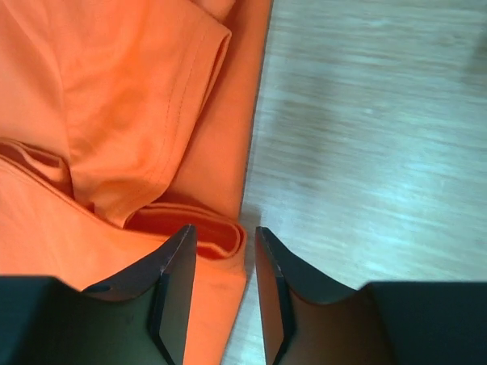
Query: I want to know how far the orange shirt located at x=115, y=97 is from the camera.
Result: 19.7 centimeters
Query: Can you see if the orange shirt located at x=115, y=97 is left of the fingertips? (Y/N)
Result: Y
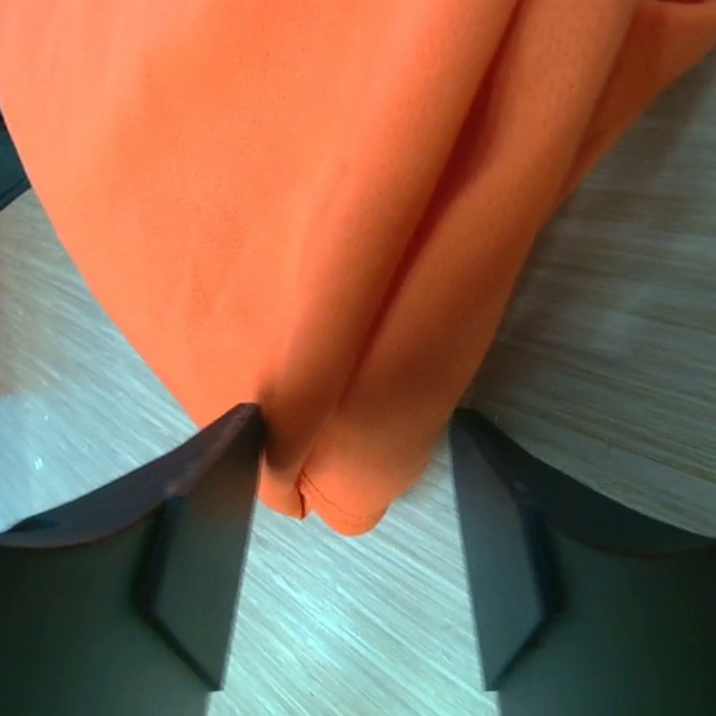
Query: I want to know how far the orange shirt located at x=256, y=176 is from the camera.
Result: 14.4 centimeters
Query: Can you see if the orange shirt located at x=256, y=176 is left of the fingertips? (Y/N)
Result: Y
